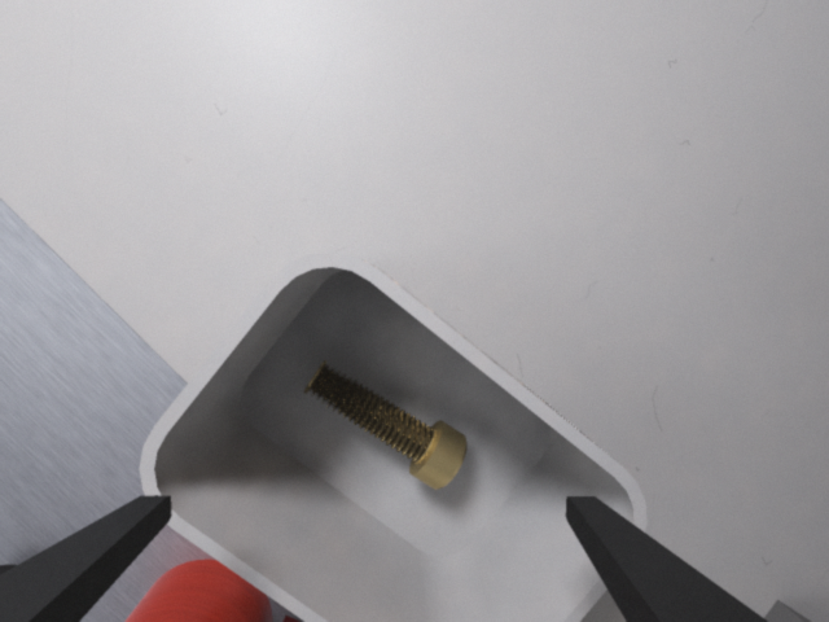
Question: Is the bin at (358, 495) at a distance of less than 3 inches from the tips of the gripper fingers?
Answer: No.

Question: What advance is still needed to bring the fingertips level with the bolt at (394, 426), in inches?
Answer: 3.7

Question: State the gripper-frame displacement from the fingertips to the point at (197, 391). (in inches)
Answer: 2.4 to the left, 0.9 up, 1.2 forward

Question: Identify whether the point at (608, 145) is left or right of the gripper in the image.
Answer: right

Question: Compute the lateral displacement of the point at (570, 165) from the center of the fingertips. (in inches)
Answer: 3.8 to the right

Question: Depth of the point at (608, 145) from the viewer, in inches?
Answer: 9.3

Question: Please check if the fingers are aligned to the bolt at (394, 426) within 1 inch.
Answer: Yes.

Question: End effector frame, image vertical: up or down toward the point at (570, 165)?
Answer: up

